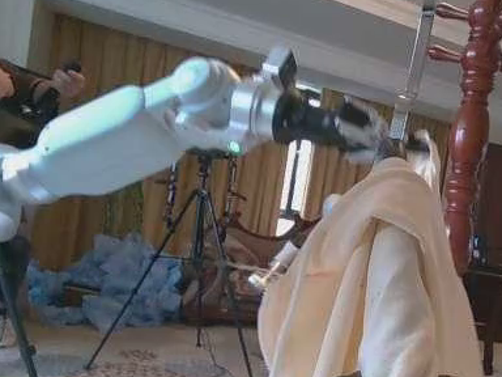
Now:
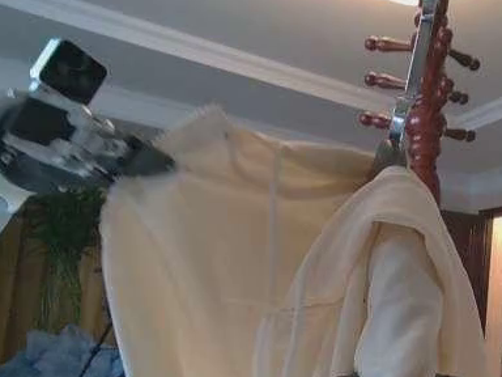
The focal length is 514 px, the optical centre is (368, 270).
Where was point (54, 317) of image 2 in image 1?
[118, 223]
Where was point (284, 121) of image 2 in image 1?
[345, 41]
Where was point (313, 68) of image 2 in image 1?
out of view
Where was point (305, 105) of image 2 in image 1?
[367, 25]
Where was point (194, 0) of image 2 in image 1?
out of view
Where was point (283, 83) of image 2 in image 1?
[346, 0]
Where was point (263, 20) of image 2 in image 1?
out of view
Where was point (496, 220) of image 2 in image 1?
out of view
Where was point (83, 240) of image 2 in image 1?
hidden
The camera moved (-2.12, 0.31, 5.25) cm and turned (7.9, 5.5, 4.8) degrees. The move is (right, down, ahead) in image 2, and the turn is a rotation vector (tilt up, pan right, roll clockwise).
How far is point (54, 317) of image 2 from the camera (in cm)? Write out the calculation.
Match in image 1: (118, 223)
Lens distortion: small
Corrected for the turn = (118, 223) rotated by (-7.9, -5.5, -4.8) degrees = (54, 318)
Shift in y = 318 − 317 = 1 px, too small to triangulate
Estimated depth ≈ 407.7 cm
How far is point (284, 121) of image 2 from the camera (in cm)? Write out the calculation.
Match in image 1: (345, 41)
Lens distortion: small
Corrected for the turn = (345, 41) rotated by (-7.9, -5.5, -4.8) degrees = (282, 124)
Shift in y = 124 − 121 = 3 px, too small to triangulate
Estimated depth ≈ 446.5 cm
